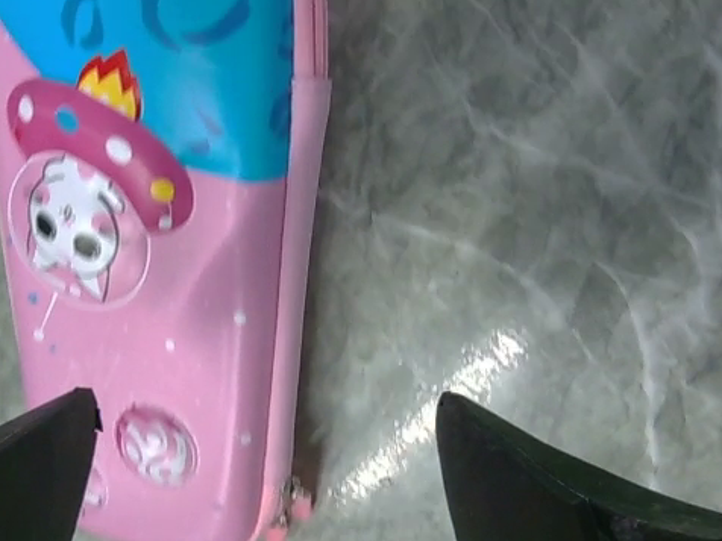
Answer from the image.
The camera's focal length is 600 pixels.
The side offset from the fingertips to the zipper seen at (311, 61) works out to 1.1 cm to the right.
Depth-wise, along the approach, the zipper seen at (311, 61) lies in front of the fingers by 6.0 cm.
